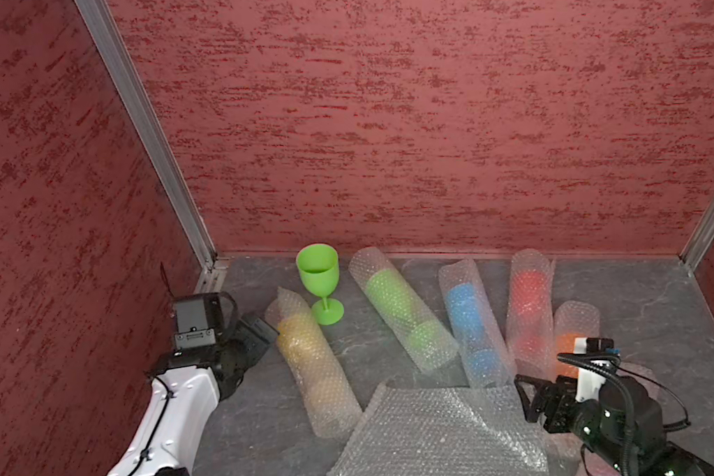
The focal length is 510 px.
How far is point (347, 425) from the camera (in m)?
0.941
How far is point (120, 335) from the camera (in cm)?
92.7
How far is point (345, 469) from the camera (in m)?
0.895
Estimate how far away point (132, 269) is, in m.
0.962
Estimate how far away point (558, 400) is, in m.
0.696
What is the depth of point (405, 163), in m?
1.049
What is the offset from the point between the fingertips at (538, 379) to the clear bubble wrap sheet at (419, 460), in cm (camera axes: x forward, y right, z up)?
10.0, -19.2, -16.1
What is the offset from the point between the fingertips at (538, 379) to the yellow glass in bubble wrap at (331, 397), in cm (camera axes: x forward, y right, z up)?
9.1, -34.8, -4.6
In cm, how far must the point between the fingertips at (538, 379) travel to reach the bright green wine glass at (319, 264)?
50.8
